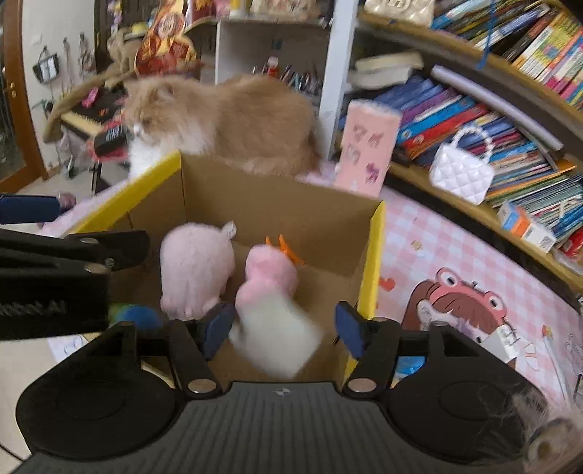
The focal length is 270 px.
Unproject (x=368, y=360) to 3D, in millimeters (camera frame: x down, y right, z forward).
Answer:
(33, 24, 67)

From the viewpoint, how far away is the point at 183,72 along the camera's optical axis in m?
0.704

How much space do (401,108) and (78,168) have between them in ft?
8.224

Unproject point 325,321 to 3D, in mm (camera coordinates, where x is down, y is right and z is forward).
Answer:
(85, 47, 281)

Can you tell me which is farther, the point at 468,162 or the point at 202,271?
the point at 468,162

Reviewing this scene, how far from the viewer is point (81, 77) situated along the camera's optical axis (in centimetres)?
156.2

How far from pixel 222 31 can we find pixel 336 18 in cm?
40.7

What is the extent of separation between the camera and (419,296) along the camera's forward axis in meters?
0.318

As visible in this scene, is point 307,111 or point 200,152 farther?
point 307,111

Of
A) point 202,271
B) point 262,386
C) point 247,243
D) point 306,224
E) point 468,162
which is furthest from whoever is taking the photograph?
point 468,162

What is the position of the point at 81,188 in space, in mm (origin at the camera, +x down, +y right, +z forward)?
(-417, -1555, 1672)

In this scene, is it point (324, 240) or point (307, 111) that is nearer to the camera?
point (324, 240)

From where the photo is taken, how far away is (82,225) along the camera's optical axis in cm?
18.6

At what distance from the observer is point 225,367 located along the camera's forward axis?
232mm

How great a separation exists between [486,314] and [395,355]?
0.357 m

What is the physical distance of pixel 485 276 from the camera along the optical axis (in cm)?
35.6

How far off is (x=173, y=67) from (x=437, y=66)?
2.408ft

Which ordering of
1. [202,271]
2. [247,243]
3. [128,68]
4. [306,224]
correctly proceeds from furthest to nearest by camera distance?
1. [128,68]
2. [247,243]
3. [306,224]
4. [202,271]

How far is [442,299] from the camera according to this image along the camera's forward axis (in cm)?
31.5

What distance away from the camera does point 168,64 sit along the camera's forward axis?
664mm

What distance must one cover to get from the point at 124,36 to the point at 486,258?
5.109 ft

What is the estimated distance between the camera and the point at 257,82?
469 mm

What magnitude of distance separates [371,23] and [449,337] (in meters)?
0.567
